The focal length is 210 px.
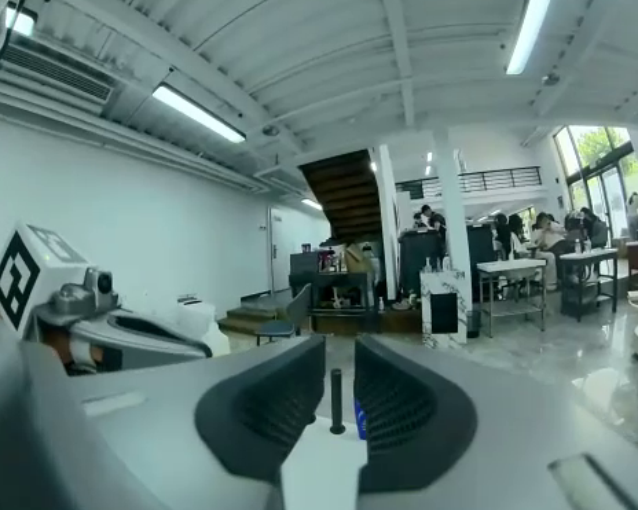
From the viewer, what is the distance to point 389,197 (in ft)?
10.450

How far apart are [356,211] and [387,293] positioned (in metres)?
2.046

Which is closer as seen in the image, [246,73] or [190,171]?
[246,73]

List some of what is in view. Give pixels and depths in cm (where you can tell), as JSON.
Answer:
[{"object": "blue bottle", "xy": [360, 421]}, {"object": "black knob", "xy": [334, 400], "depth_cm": 49.7}]

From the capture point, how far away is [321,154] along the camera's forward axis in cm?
303.1

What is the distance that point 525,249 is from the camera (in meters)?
1.937

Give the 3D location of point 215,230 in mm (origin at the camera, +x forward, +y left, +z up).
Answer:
(3520, 1854, 417)

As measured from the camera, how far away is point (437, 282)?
74.49 inches

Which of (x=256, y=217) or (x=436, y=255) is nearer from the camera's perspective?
(x=436, y=255)

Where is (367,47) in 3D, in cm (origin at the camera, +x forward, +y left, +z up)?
(130.8, -39.6, 185.2)

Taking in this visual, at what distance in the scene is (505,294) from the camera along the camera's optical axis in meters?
2.297

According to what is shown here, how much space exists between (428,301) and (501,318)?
1352 millimetres

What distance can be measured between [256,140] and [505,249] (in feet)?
13.051

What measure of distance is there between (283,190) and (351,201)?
1536 millimetres

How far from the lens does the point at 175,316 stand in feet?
9.070

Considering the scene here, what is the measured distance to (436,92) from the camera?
178.9cm

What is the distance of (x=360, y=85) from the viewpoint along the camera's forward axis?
1824mm

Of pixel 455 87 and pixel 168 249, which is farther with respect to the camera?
pixel 168 249
